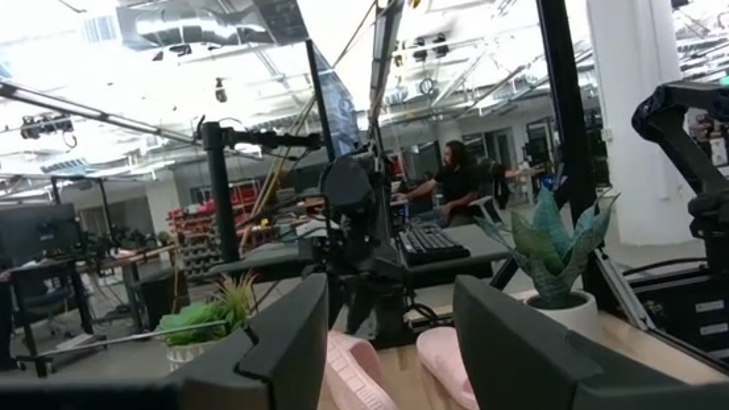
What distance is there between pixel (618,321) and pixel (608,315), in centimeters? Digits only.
2.5
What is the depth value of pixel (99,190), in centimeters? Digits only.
439.8
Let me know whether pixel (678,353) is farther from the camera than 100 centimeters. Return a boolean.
False
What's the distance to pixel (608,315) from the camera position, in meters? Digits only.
0.679
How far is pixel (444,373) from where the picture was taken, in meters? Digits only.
0.488
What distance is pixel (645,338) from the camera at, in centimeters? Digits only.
58.8
